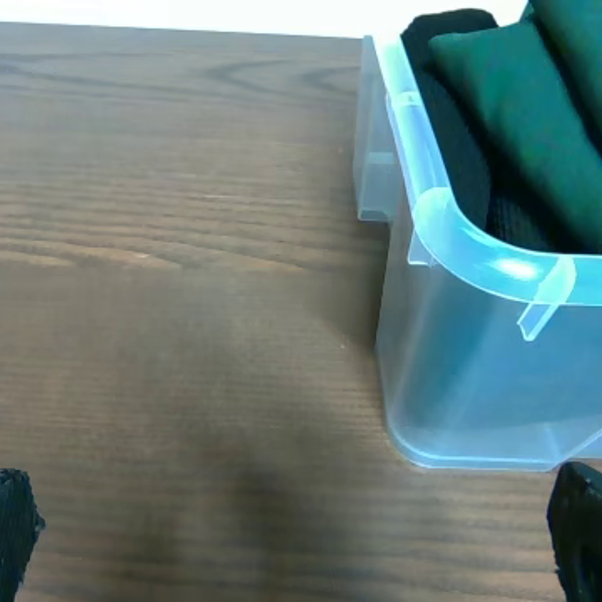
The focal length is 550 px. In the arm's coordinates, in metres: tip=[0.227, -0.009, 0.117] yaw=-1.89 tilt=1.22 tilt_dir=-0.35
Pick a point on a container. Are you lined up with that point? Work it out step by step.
Container: at (561, 357)
Going straight down, the gripper lands: below the picture
Gap right in the picture ≈ 0.091 m
Gap up in the picture ≈ 0.063 m
Picture right, in the arm's axes = (cos(yaw), sin(yaw)) = (cos(-1.89), sin(-1.89)) = (-0.314, -0.949)
Picture up, in the arm's axes = (-sin(yaw), cos(yaw)) = (0.949, -0.314)
Move = gap right * picture right + gap up * picture up = 0.091 * (-0.314, -0.949) + 0.063 * (0.949, -0.314) = (0.031, -0.106) m
Goal = tip + move = (0.227, -0.009) + (0.031, -0.106) = (0.258, -0.115) m
Length of the move = sqrt(0.031^2 + (-0.106)^2) = 0.110 m
Lined up (within 0.02 m)? 0.110 >= 0.02, so no
